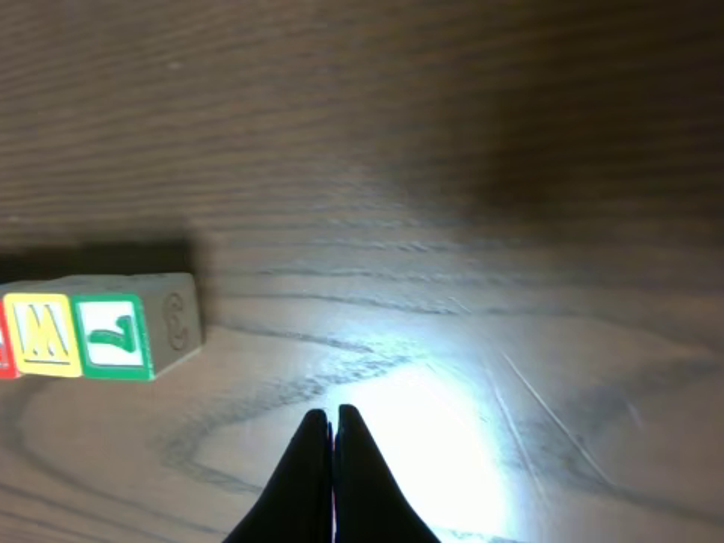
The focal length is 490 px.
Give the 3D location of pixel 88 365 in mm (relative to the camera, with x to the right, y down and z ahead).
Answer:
(-92, 32, 157)

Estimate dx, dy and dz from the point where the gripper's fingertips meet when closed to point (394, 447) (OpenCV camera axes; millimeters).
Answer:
(19, 26, 75)

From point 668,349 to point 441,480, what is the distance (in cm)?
8.0

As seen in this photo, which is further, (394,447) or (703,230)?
(394,447)

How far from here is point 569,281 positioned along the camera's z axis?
14.5 cm

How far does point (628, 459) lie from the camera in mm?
151

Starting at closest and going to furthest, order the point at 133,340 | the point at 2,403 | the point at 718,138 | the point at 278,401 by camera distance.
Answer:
the point at 718,138
the point at 133,340
the point at 278,401
the point at 2,403

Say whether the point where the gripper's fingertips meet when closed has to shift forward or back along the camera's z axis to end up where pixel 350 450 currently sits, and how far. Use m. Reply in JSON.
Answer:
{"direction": "back", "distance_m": 0.020}

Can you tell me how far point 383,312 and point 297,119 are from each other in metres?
0.068

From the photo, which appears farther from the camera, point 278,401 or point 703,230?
point 278,401

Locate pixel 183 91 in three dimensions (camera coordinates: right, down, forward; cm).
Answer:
(-6.1, -6.2, 16.2)

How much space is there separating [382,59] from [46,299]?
5.32 inches

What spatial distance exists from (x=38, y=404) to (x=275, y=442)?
11.8cm

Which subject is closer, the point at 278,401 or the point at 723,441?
the point at 723,441

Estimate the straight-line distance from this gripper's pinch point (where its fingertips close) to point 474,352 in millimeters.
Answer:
75

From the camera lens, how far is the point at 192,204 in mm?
170

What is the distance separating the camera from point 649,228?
137mm

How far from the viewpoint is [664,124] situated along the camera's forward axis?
0.432 ft

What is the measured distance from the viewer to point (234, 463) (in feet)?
0.616

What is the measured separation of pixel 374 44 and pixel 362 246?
6.1 centimetres

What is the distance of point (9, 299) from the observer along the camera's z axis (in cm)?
16.2

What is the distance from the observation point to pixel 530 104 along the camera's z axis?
13.8 cm

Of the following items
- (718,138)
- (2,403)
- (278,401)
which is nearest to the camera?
(718,138)

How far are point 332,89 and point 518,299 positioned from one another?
8.5 cm

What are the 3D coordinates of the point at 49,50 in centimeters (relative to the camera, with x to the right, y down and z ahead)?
(-11.7, -8.3, 17.2)

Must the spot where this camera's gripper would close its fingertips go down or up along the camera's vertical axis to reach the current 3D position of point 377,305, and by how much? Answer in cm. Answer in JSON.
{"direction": "up", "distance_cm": 2.3}

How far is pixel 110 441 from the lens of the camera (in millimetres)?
203
